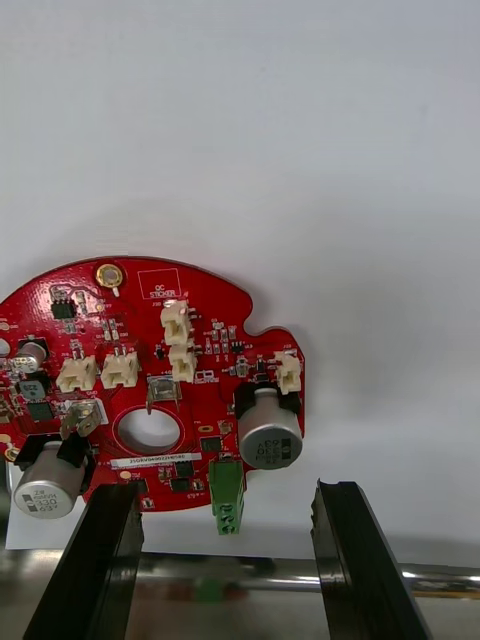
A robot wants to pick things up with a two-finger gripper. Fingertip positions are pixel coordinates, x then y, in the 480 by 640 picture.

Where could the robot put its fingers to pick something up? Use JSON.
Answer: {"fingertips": [[194, 399], [334, 402]]}

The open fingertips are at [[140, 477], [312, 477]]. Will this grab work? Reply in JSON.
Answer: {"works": true}

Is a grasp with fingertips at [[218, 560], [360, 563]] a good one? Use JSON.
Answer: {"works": false, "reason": "misses"}

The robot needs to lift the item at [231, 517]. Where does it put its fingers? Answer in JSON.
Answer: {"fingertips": [[177, 490], [279, 485]]}

